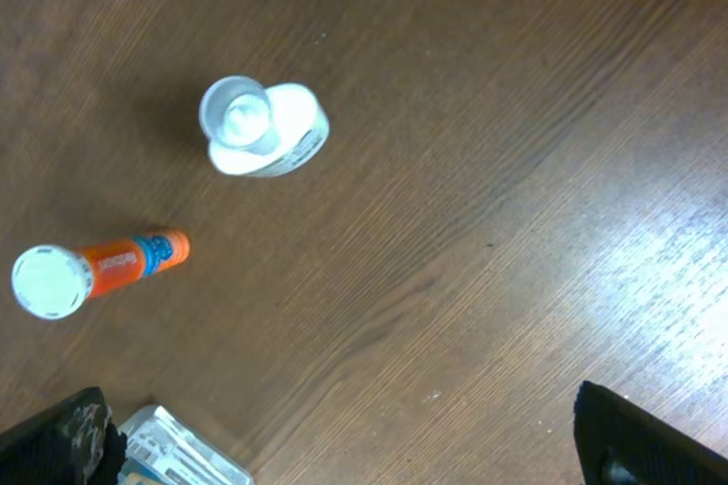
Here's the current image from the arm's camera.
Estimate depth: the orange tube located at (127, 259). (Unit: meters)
0.25 meters
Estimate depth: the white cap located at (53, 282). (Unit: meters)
0.21 meters
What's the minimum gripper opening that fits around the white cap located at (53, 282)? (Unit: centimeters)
4 centimeters
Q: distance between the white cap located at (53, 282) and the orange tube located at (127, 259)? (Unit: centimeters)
5 centimeters
